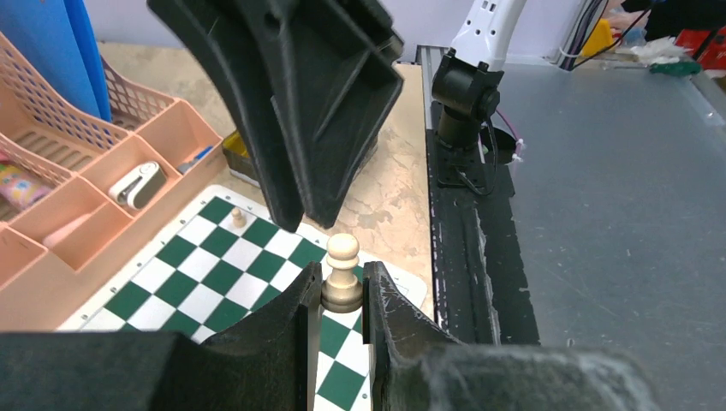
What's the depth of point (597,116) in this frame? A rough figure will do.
About 657 mm
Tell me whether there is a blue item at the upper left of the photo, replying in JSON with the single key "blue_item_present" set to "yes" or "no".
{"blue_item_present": "yes"}
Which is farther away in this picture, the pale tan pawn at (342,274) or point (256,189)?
Point (256,189)
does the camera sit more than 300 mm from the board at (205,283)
Yes
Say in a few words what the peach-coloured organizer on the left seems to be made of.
Molded plastic
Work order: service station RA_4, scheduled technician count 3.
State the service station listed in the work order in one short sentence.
The service station listed is RA_4.
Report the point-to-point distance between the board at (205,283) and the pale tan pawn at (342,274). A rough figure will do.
About 357 mm
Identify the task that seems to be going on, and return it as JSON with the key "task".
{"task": "picking up or placing a chess pawn on a board"}
